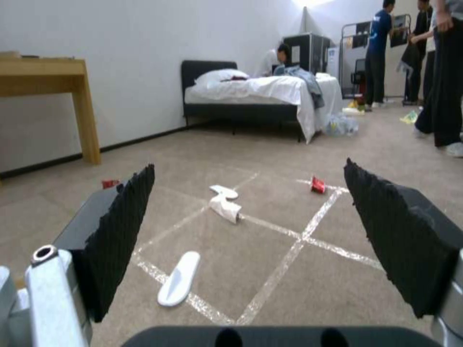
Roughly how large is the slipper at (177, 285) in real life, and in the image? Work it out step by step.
True size ≈ 25.2 cm
Edge pixels: (164, 305), (199, 254)
Size in the image = √((199 - 164)² + (305 - 254)²) = 62 px
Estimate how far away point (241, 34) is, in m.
4.827
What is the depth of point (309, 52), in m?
5.720
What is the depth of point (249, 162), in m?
2.188
